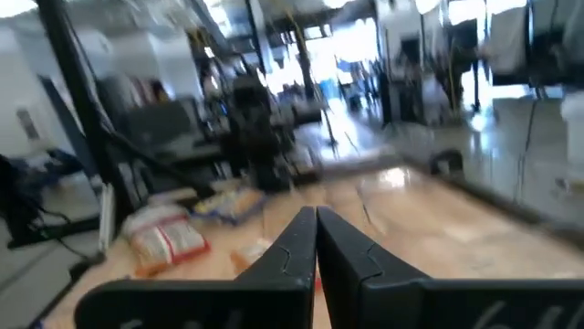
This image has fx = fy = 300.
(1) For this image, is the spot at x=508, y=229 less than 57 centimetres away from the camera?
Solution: yes
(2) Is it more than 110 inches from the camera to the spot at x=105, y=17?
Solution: yes
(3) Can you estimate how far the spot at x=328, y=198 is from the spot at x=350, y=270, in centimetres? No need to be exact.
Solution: 59 centimetres
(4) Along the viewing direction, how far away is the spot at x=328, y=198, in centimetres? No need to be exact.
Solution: 65 centimetres
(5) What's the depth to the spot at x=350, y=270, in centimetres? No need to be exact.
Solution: 6 centimetres
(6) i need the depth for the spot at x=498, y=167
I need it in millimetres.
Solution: 2614 millimetres
